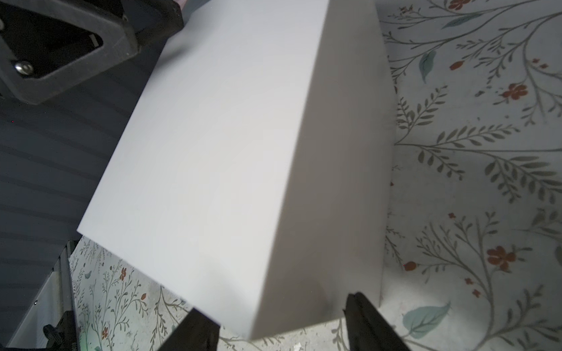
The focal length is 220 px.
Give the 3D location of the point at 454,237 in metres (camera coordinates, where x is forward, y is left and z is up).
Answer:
(0.153, -0.120, -0.040)

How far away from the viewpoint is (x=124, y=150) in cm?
14.2

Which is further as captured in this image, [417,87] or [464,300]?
[417,87]

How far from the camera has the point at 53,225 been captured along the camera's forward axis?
0.545 meters

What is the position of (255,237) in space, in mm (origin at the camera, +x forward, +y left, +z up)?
(66, 7, -17)

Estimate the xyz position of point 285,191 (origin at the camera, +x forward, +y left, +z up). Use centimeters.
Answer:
(6.7, -0.1, -0.4)

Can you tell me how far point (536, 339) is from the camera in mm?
119

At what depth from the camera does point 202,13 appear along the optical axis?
15.1 centimetres

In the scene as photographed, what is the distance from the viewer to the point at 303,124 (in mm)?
74

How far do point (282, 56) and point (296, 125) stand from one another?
3.3 centimetres

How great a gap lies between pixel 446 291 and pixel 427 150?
0.098m

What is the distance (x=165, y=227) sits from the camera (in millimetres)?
90

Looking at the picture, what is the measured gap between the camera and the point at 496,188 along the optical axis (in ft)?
0.490

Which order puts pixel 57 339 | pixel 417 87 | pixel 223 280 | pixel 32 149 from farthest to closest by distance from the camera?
pixel 32 149
pixel 57 339
pixel 417 87
pixel 223 280

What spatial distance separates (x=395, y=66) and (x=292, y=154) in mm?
214

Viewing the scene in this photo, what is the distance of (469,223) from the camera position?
5.95 inches

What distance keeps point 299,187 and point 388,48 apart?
0.236m

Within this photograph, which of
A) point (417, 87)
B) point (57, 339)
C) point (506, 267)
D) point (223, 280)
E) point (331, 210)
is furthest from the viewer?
point (57, 339)

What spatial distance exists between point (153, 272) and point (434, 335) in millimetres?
169

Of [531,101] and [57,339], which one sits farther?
[57,339]

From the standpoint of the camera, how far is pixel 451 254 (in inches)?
5.94

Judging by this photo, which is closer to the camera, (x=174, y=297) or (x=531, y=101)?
(x=531, y=101)

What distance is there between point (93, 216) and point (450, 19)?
0.323 metres
